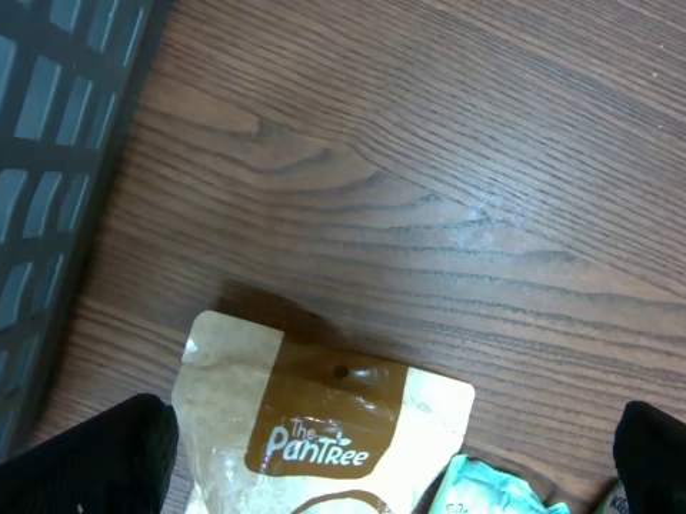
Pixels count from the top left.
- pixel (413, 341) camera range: 10 inches.
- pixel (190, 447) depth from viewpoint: 9 inches.
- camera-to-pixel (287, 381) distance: 9 inches.
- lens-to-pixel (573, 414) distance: 10 inches.
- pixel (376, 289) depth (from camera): 10 inches.
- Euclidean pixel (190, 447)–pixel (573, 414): 8 inches.
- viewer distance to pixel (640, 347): 10 inches.
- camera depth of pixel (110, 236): 10 inches.
